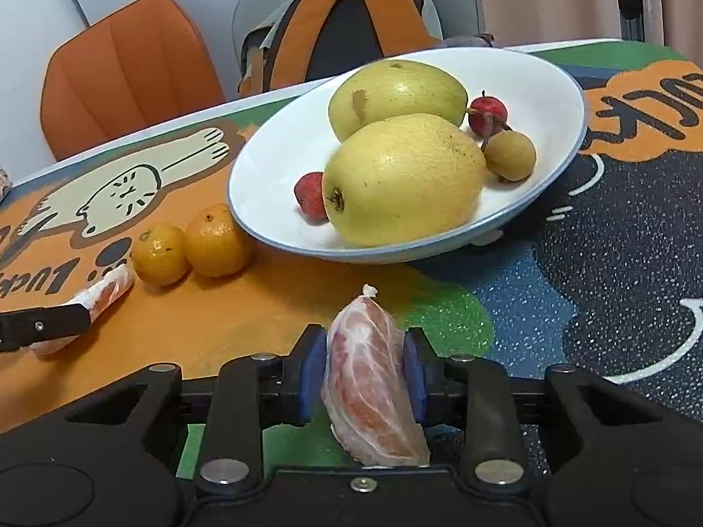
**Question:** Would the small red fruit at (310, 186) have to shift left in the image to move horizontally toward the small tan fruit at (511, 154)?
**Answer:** no

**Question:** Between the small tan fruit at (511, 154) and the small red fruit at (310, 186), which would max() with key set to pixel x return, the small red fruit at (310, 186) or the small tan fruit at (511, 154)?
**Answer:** the small tan fruit

